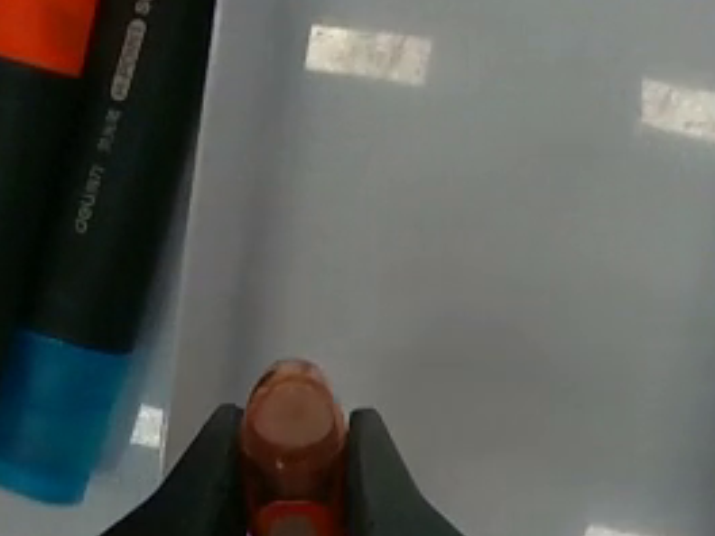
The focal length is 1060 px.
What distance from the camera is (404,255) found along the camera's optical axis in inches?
7.54

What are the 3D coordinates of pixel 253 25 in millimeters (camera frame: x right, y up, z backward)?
(-18, 43, -188)

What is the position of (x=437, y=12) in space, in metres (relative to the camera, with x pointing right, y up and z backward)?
(0.014, 0.044, -0.184)

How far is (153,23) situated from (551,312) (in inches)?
3.37

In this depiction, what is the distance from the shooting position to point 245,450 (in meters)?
0.133

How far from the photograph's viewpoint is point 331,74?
18.9 centimetres

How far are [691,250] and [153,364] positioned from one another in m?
0.102

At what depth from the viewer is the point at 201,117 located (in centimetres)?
18.8

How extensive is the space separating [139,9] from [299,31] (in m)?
0.028

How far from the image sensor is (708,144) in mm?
179

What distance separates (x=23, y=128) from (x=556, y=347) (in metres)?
0.100

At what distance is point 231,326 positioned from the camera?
7.83 inches

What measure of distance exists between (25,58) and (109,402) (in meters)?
0.064

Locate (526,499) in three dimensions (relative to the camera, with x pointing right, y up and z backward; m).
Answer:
(0.031, -0.043, -0.194)

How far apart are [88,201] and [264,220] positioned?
32 millimetres

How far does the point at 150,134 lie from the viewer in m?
0.184

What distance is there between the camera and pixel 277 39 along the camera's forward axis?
19.0 cm

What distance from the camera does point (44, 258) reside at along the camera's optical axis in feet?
0.615
